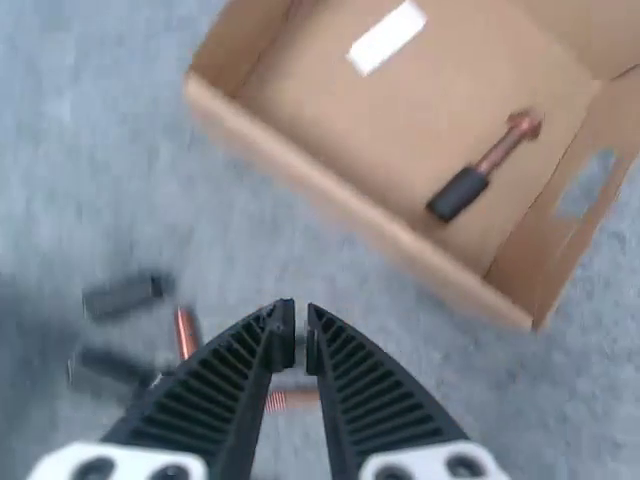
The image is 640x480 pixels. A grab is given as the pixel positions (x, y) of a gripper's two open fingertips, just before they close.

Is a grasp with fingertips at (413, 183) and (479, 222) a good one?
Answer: Yes

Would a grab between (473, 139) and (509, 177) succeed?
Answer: Yes

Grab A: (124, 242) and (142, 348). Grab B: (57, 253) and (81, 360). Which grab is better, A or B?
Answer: A

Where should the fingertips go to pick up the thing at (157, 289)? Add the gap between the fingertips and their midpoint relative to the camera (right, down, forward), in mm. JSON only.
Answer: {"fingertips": [[117, 261], [140, 330]], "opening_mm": 37, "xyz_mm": [-104, 29, 235]}

